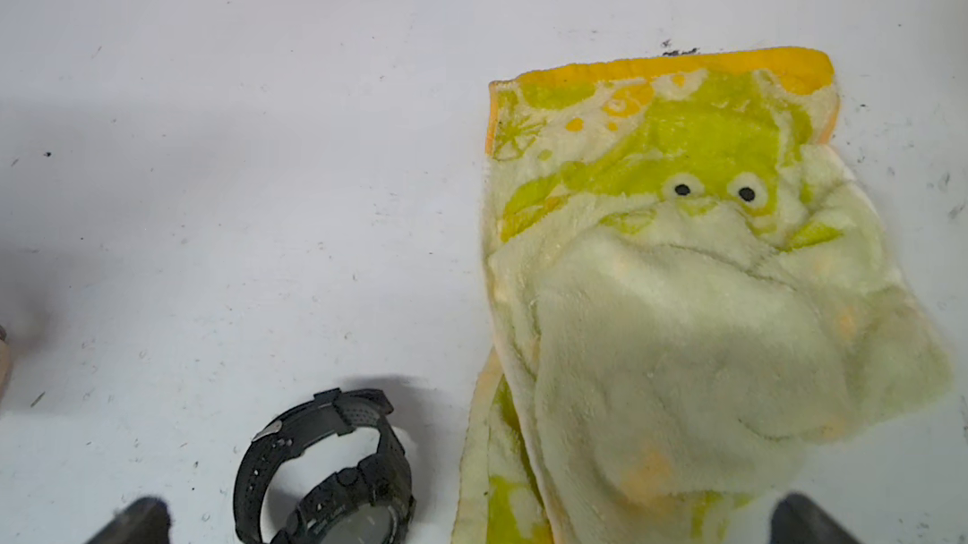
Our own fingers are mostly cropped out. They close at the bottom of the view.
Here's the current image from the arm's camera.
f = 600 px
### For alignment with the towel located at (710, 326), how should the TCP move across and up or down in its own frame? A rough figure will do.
112 mm to the right, then 96 mm down

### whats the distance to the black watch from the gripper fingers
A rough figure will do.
Approximately 163 mm

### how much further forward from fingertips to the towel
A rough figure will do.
Approximately 166 mm

